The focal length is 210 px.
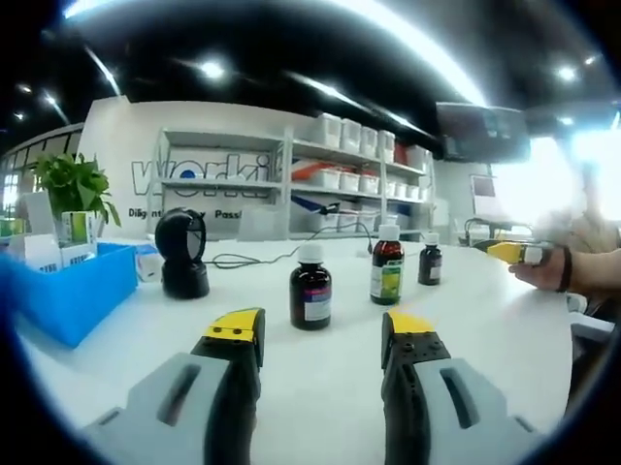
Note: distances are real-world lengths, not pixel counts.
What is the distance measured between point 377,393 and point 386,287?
0.168 meters

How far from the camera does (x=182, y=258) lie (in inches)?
10.02

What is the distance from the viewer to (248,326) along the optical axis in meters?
0.091

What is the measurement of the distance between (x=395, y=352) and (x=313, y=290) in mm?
141

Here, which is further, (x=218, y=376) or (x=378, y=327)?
(x=378, y=327)

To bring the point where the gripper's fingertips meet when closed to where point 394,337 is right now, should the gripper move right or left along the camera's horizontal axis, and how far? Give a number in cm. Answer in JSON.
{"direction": "right", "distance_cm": 3.9}

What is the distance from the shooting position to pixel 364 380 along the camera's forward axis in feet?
0.439

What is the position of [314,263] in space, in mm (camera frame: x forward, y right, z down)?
(220, -2, 32)

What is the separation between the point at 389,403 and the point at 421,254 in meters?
0.347

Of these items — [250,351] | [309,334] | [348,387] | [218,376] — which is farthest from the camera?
[309,334]

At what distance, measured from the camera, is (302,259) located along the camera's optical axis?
0.723ft

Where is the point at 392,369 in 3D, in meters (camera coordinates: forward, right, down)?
(0.068, 0.032, 0.057)

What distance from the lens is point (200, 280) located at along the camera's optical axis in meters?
0.276

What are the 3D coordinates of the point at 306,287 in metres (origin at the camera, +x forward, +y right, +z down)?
(0.210, -0.011, 0.055)

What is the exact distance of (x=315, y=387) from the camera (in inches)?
5.01

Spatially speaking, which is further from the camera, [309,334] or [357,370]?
[309,334]

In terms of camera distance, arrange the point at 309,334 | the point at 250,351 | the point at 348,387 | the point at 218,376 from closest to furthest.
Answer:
1. the point at 218,376
2. the point at 250,351
3. the point at 348,387
4. the point at 309,334

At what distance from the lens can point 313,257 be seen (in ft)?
0.716

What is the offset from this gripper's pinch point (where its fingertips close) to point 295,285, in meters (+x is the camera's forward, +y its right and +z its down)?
(0.090, -0.020, 0.004)

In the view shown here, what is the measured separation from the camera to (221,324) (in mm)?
91

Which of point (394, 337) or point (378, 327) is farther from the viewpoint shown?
point (378, 327)

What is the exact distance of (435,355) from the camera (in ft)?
0.214

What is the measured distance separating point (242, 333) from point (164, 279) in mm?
267

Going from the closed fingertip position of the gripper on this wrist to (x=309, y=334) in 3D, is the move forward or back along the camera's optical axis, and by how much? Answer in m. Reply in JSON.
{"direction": "forward", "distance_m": 0.082}

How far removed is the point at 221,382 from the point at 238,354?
18mm

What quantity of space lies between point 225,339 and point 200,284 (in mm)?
242

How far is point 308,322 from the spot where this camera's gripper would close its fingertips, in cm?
9.7
